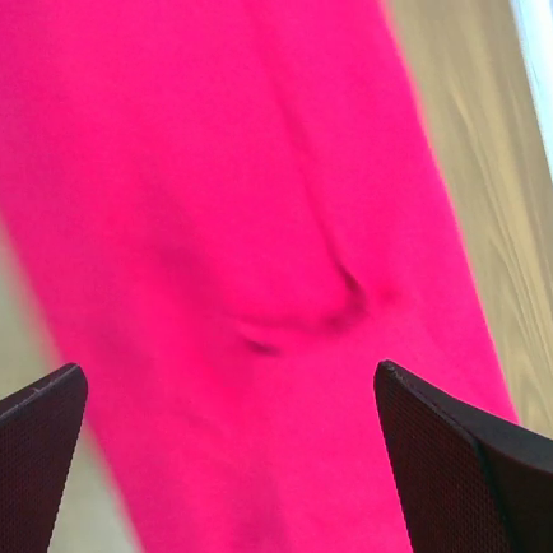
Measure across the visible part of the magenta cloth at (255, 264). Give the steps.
Real size ≈ 24.2 cm
Edge pixels: (58, 348), (442, 186)
Size in the image = √((442 − 58)² + (348 − 186)²) = 417 px
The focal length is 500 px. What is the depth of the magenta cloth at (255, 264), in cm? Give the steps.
Distance = focal length × real size / size in the image = 500 × 24.2 / 417 = 29.0 cm
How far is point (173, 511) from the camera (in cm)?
25.7
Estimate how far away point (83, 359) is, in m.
0.249
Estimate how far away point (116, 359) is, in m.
0.254
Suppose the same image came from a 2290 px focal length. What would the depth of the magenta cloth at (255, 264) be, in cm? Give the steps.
Distance = focal length × real size / size in the image = 2290 × 24.2 / 417 = 132.9 cm
